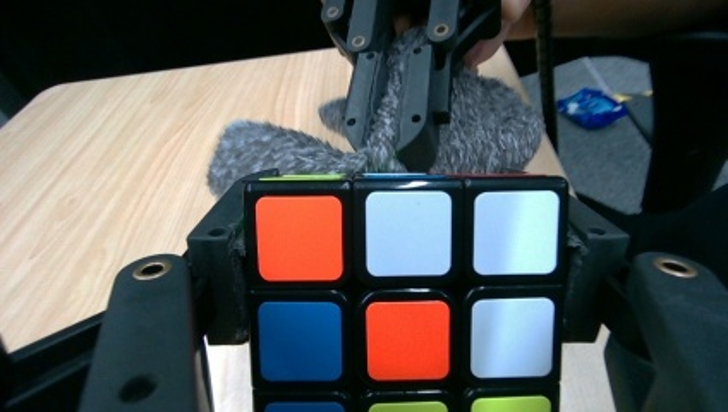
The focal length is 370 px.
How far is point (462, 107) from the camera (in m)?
0.152
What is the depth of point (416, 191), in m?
0.071
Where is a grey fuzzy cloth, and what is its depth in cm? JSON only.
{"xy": [491, 133], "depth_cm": 15.0}
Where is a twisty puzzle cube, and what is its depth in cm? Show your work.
Position in the image: (406, 265)
Opposite edges: (249, 292), (562, 292)
Size in pixels = 562 - 249 = 313 px
True size ≈ 6.1 cm
Depth = focal length × true size / size in pixels = 370 × 6.1 / 313 = 7.2 cm
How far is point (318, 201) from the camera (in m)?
0.071
